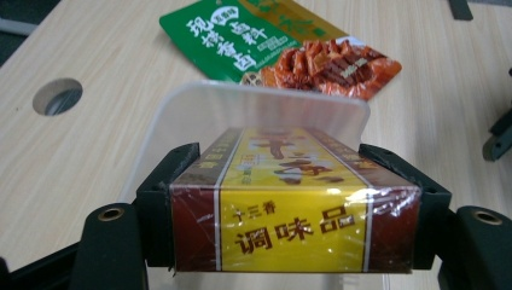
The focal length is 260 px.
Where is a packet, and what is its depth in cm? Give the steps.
Position in the image: (256, 42)
Opposite edges: (164, 29), (386, 57)
Size in the image = sqrt((386 - 164)^2 + (57 - 29)^2) = 224 px
Actual size: about 25.2 cm
Distance from the camera = focal length * actual size / size in the image = 260 * 25.2 / 224 = 29.2 cm
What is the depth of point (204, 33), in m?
0.302
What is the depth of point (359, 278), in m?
0.193
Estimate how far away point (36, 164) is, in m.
0.238
